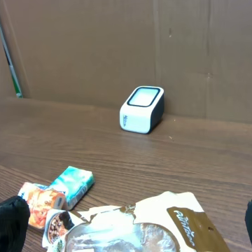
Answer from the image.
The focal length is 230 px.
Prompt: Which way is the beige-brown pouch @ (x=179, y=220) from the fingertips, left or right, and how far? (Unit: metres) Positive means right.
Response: 0.051

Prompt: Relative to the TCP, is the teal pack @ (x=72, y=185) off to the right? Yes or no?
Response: No.

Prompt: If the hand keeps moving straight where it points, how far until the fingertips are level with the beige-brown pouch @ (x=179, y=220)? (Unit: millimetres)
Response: 138

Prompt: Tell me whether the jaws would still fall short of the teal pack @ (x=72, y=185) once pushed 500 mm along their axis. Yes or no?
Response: No.

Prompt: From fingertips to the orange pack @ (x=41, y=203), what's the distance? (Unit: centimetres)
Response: 27.1

